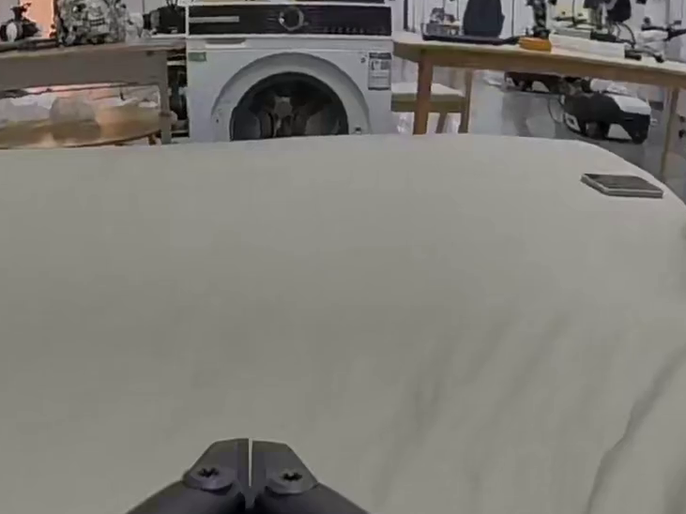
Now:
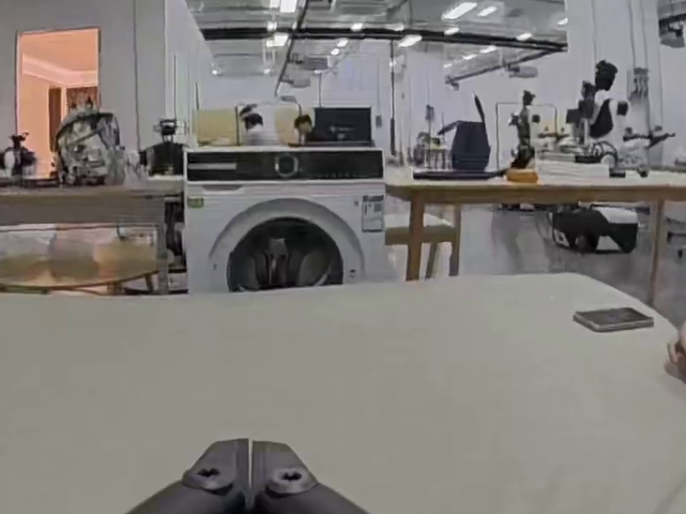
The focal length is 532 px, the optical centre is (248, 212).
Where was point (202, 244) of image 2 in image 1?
[204, 99]
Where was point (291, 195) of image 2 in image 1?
[296, 49]
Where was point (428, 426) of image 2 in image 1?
[427, 263]
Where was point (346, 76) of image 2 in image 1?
out of view
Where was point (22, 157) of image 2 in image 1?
[24, 27]
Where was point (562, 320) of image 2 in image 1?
[569, 181]
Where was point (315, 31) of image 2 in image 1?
out of view
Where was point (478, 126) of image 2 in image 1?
out of view
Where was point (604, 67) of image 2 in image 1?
out of view
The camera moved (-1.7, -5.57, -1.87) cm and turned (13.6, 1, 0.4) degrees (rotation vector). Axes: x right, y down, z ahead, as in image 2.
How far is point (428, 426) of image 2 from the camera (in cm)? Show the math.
In image 1: (427, 263)
Lens distortion: too large to triangulate
Depth by eye ≈ 52.2 cm
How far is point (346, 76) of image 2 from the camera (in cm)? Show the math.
In image 1: out of view, so can't triangulate
Depth by eye ≈ 844.3 cm
